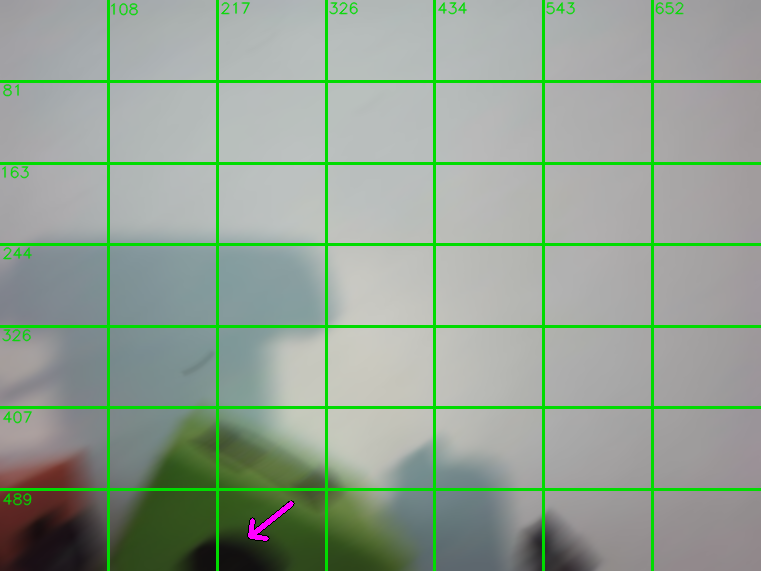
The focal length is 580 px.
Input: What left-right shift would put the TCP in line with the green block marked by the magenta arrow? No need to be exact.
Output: 1 centimetre left
